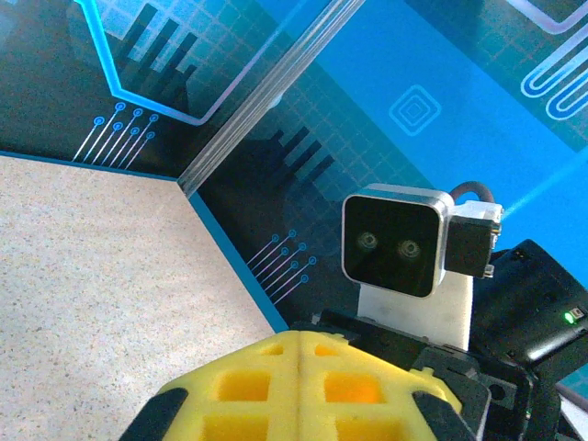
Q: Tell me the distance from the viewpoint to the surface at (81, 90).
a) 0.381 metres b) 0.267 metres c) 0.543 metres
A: c
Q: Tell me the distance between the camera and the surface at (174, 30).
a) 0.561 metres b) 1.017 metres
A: a
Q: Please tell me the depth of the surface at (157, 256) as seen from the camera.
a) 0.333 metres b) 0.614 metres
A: b
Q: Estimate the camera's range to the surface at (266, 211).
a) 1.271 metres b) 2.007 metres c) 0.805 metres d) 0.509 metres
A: c
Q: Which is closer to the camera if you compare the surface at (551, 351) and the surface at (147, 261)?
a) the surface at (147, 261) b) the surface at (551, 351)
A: b
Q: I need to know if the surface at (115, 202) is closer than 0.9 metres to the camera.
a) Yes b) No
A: a
